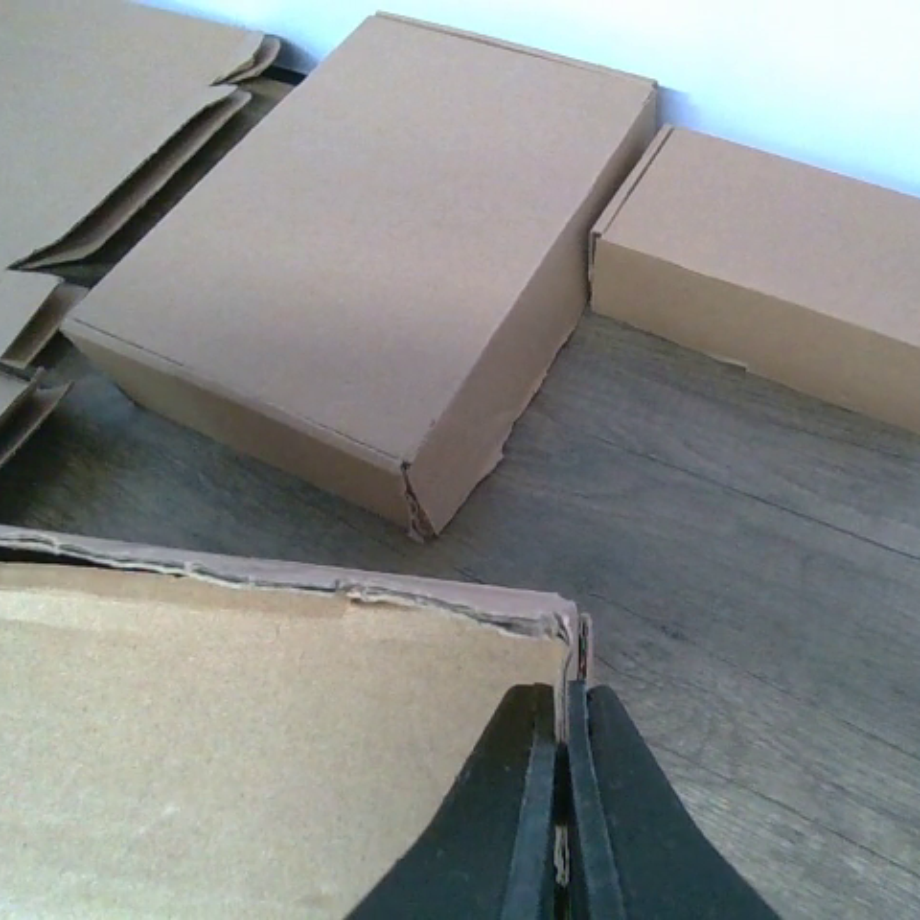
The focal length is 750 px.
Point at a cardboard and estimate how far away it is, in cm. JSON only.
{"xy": [853, 292], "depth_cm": 33.2}
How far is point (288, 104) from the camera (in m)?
0.399
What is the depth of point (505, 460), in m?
0.357
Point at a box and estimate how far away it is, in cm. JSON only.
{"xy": [79, 104], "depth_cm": 49.2}
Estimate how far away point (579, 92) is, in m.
0.393
